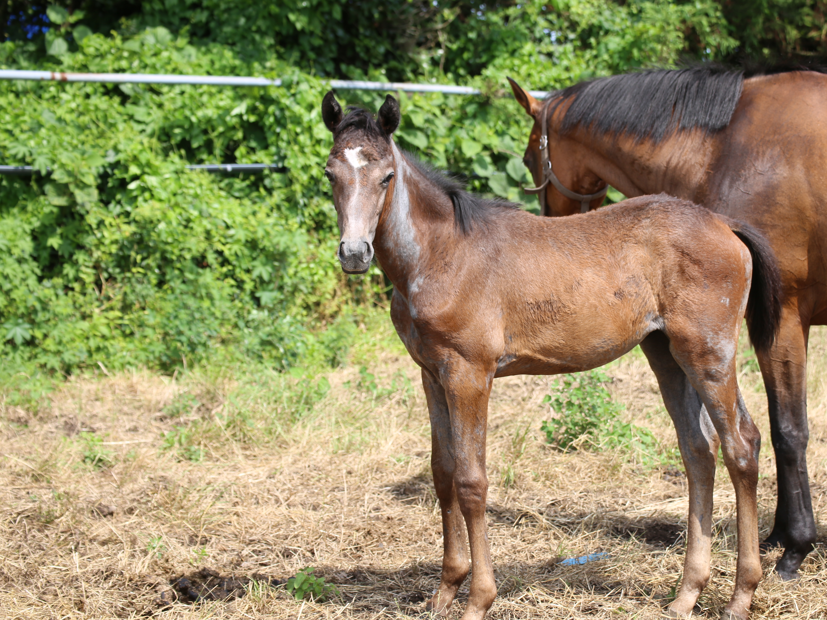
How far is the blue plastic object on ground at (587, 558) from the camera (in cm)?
405.5
